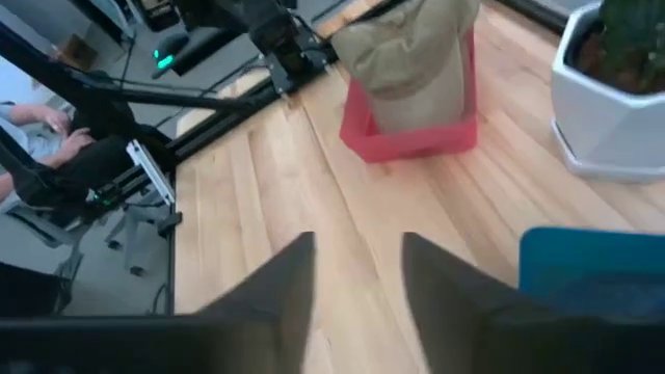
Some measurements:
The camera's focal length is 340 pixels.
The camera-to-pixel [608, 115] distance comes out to 283 mm.
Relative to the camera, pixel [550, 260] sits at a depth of 331 mm.
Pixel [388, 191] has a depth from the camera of 484 mm.
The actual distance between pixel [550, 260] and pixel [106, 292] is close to 2466 mm.
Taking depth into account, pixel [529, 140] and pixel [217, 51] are 898 mm apart.
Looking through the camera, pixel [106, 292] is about 2096 mm away.
